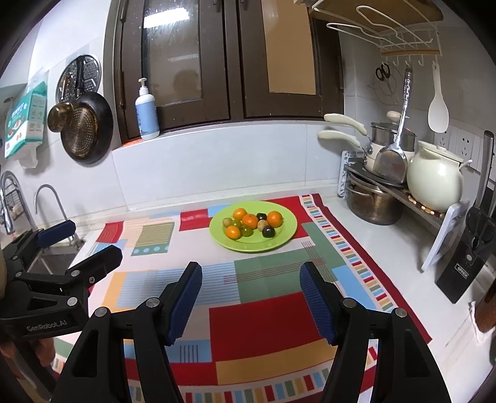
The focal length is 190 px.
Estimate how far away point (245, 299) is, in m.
0.303
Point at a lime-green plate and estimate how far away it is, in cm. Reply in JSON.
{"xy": [281, 240], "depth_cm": 40.8}
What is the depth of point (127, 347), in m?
0.202
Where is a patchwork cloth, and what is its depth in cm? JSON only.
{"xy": [263, 313], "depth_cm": 27.6}
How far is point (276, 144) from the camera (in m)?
0.515
